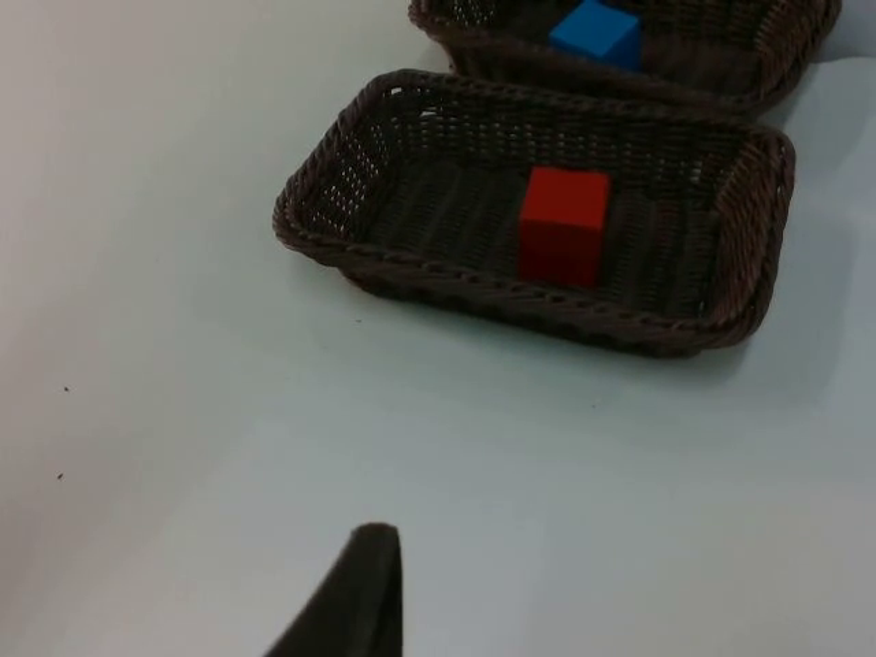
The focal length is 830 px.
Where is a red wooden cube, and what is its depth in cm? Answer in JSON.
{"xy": [564, 208], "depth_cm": 49.4}
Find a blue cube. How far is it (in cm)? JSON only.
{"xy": [600, 33], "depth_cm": 60.8}
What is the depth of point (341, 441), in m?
0.473
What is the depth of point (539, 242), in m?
0.502
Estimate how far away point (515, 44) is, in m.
0.604
